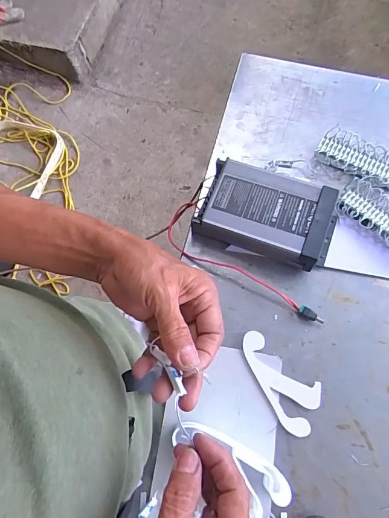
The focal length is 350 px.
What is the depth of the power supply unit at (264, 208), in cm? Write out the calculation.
Edge pixels: (208, 192), (328, 232)
Physical size ≈ 18.0 cm
Size in pixels = √((328 - 208)² + (232 - 192)²) = 126 px
Depth = focal length × physical size / size in pixels = 350 × 18.0 / 126 = 50.0 cm
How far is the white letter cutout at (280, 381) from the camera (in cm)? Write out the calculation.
Edge pixels: (249, 331), (307, 436)
Physical size ≈ 15.5 cm
Size in pixels = √((307 - 249)² + (436 - 331)²) = 120 px
Depth = focal length × physical size / size in pixels = 350 × 15.5 / 120 = 45.2 cm
